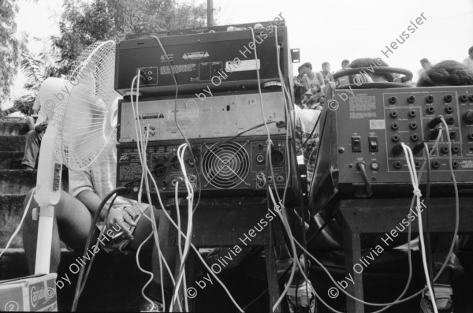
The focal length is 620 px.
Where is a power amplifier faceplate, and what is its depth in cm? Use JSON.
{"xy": [210, 165], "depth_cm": 155.8}
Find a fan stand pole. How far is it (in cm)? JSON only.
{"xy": [46, 199], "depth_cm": 163.5}
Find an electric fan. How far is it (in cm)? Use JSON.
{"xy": [74, 133], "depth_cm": 166.4}
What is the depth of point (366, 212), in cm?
150.4
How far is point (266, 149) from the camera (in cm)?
154.3
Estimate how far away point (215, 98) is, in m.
1.605
